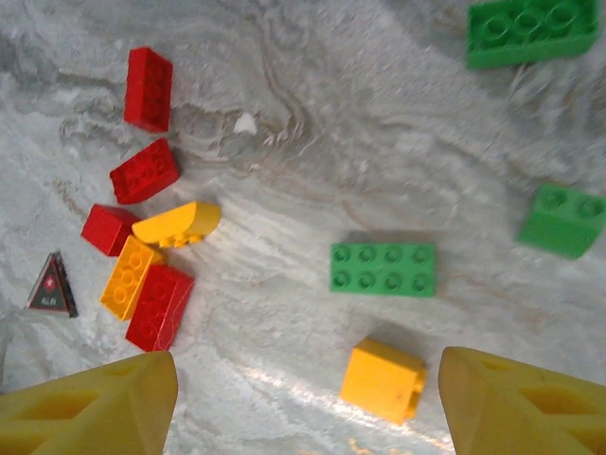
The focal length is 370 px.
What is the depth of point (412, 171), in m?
0.24
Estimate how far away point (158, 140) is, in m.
0.30
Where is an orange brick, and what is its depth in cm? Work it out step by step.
Pixel: (382, 379)
Opposite edges: (347, 367), (419, 395)
Size in pixels = √((419 - 347)² + (395 - 367)²) = 77 px
Real size ≈ 4.7 cm
Distance from the camera = focal length × real size / size in pixels = 370 × 4.7 / 77 = 22.6 cm
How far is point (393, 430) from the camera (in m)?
0.23
